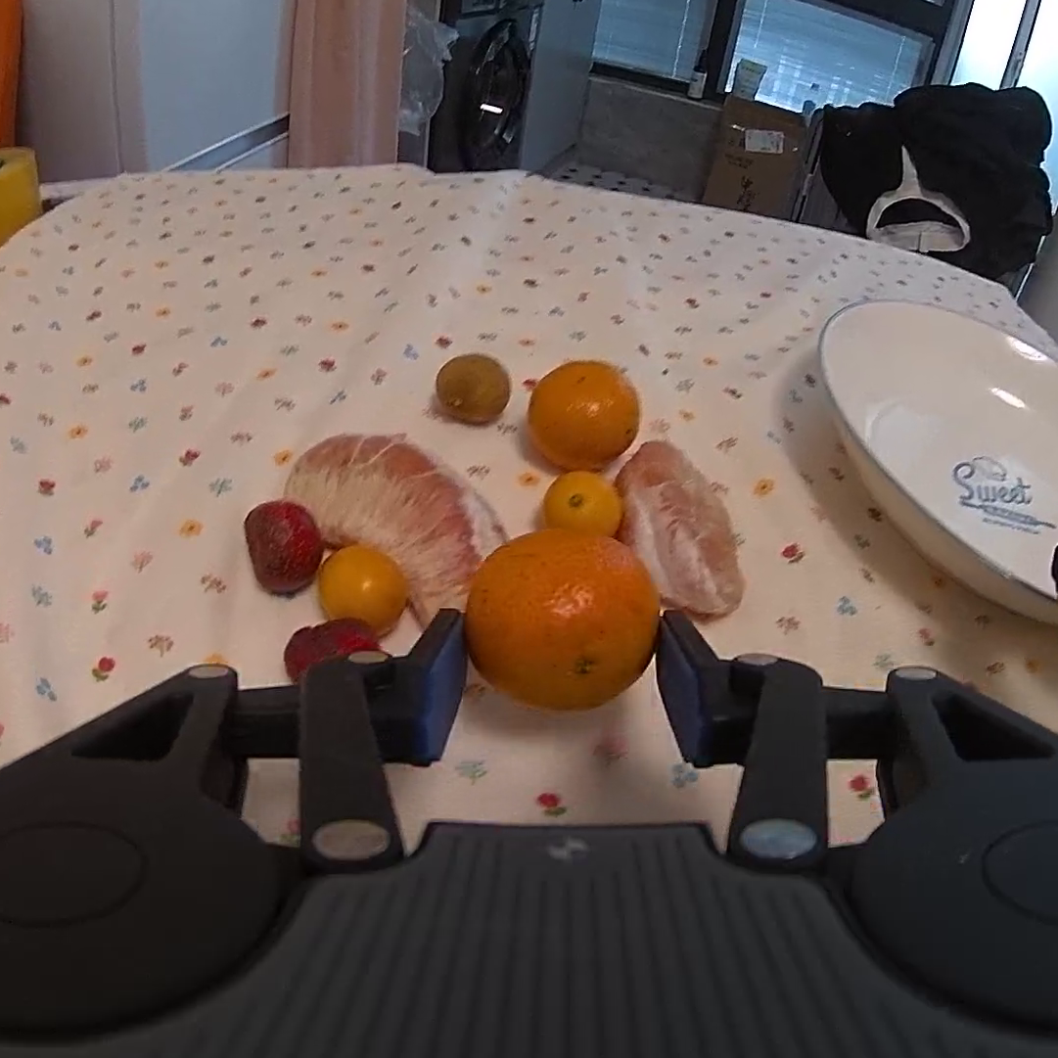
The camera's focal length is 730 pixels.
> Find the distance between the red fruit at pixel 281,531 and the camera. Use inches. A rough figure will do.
About 8 inches.
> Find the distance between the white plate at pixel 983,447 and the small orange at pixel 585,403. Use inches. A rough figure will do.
About 8 inches.
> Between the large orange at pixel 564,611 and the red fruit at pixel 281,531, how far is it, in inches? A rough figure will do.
About 4 inches.
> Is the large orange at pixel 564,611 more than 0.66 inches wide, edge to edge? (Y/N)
Y.
